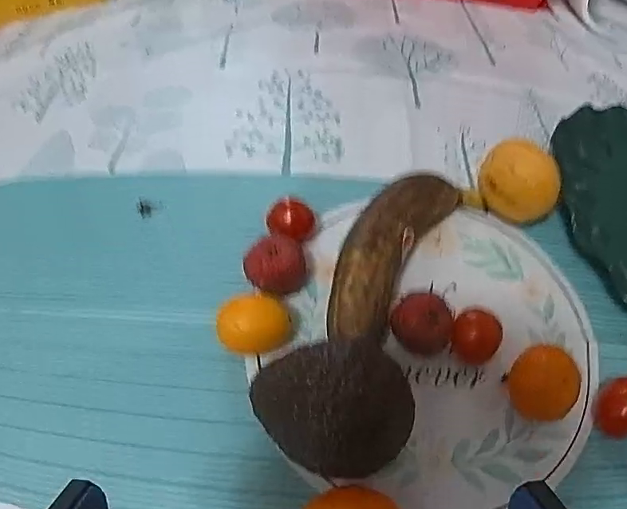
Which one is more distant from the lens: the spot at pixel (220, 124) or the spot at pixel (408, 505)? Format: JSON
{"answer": "spot at pixel (220, 124)"}
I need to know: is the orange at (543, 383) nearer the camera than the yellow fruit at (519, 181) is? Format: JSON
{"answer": true}
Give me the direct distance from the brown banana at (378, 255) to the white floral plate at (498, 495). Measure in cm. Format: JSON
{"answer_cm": 14}
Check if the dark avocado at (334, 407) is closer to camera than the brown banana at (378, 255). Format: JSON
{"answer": true}
